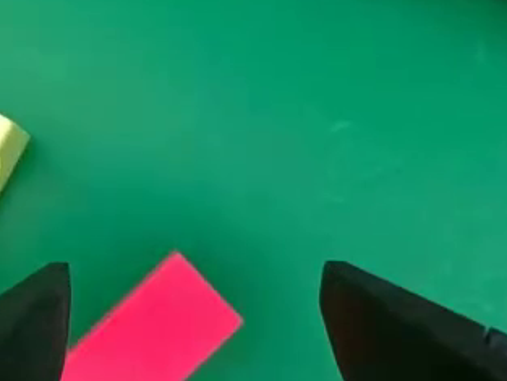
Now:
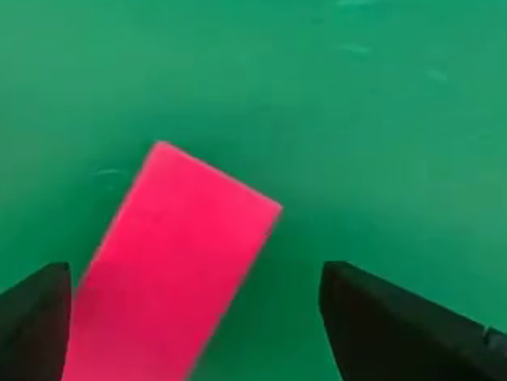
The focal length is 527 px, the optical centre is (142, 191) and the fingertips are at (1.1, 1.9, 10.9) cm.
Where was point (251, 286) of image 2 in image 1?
[211, 366]
